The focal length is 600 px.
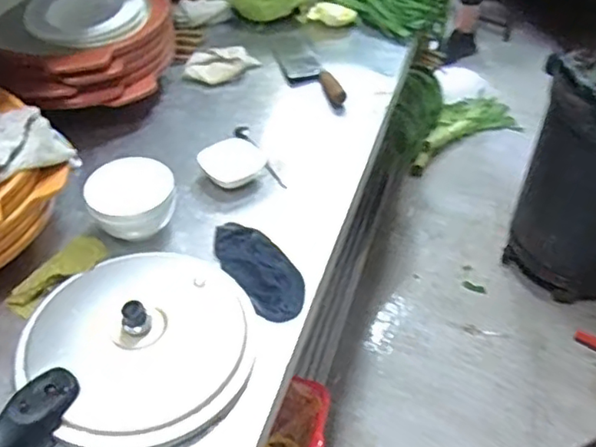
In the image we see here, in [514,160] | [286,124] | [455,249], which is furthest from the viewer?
[514,160]

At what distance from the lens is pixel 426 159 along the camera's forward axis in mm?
2306

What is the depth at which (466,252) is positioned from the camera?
2.03 metres

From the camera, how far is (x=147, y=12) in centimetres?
112.8

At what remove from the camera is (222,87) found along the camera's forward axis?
1.21 m

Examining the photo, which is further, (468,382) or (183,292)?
(468,382)

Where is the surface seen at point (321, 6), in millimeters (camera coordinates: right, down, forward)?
(54, -503, 1387)

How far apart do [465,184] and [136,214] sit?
1.66 m

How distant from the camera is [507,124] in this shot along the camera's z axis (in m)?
2.49

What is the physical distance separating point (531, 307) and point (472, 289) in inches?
7.27

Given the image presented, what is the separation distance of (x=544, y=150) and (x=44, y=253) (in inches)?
52.01

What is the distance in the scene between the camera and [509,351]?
172.4 centimetres

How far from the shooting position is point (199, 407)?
69.7 cm

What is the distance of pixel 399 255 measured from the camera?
1.95 meters

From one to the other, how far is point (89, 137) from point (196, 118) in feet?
0.64

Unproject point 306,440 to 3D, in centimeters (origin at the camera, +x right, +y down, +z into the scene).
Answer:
(1.5, 41.1, 113.4)

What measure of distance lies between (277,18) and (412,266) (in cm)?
92.2

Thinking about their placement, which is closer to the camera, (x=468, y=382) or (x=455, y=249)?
(x=468, y=382)

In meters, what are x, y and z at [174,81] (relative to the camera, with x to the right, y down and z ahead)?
(-0.250, -0.288, 1.223)

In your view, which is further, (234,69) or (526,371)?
(526,371)

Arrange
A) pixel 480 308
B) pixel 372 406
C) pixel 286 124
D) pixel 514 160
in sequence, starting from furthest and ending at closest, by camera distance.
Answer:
pixel 514 160, pixel 480 308, pixel 372 406, pixel 286 124

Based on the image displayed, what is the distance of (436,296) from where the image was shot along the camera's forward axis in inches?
73.11

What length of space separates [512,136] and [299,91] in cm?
150.5
